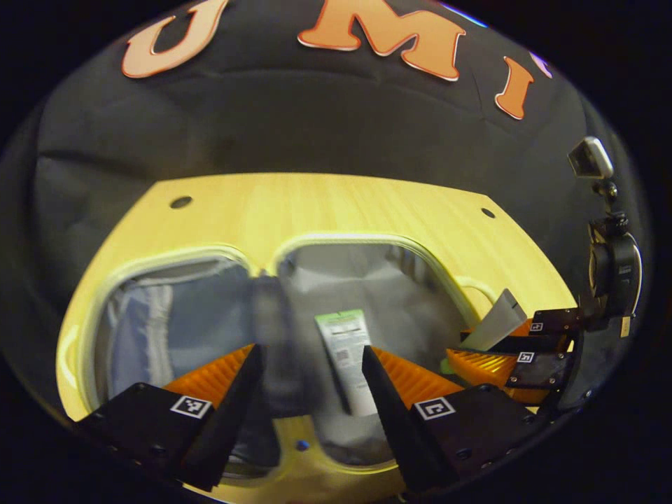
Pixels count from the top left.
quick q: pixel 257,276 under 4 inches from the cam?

Nope.

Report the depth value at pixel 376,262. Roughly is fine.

It's 13 inches away.

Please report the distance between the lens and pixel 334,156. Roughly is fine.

Its depth is about 21 inches.

